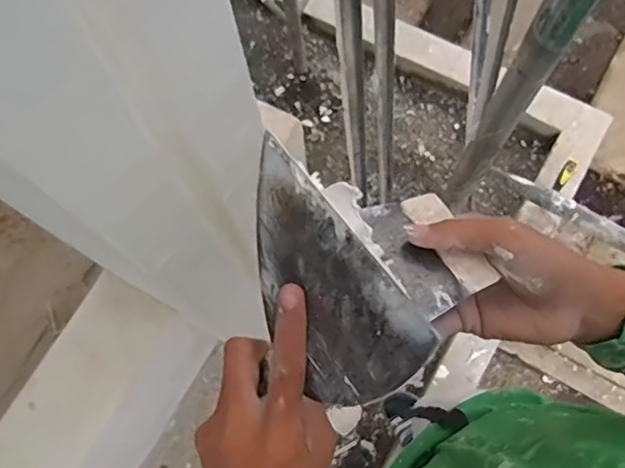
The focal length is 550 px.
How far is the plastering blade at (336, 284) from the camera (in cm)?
26.3
